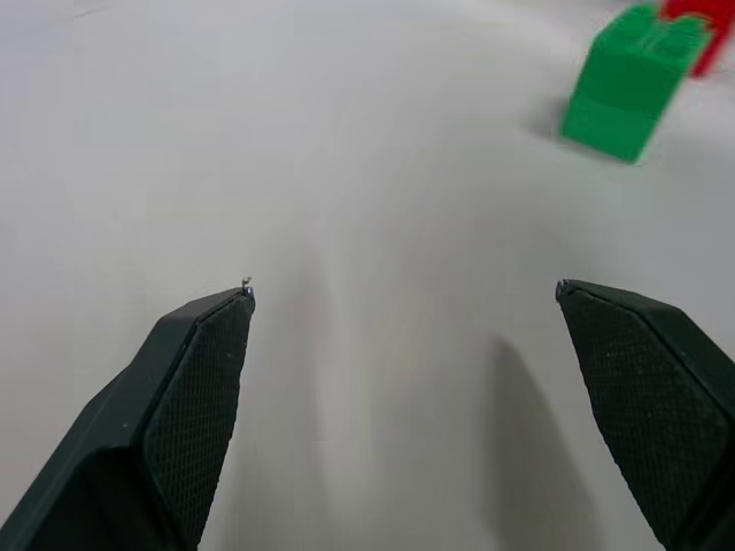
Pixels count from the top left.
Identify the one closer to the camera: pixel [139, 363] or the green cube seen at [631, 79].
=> pixel [139, 363]
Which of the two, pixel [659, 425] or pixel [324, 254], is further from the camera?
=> pixel [324, 254]
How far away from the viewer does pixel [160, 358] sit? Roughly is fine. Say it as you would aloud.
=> sixty-seven millimetres
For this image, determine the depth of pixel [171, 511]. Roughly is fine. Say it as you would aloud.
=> sixty-one millimetres
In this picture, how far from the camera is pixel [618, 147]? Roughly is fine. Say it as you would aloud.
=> one hundred seventy millimetres
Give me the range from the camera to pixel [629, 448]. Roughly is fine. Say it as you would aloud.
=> seventy-four millimetres
